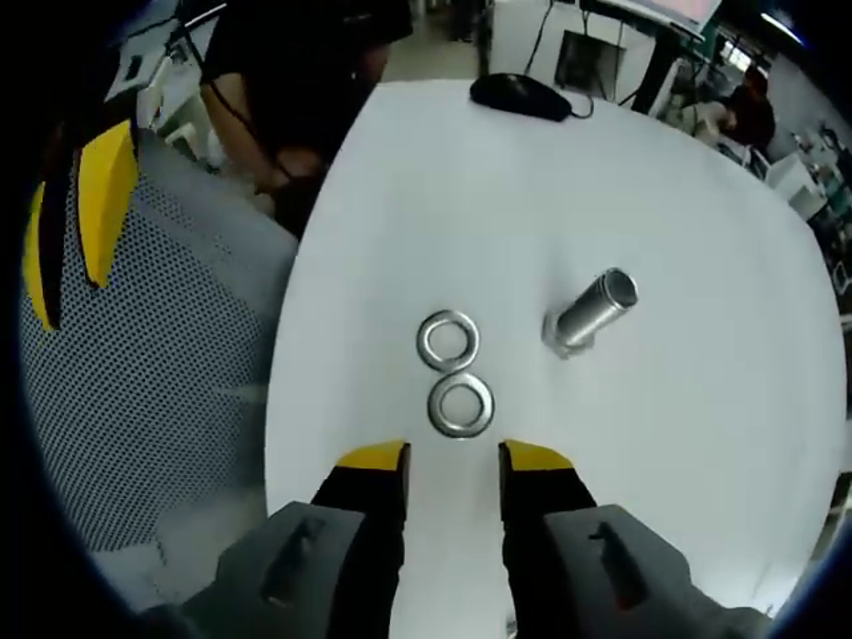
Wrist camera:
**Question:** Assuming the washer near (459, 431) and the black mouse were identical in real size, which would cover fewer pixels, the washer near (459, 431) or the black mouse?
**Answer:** The black mouse.

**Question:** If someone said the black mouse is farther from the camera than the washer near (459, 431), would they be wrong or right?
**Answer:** Right.

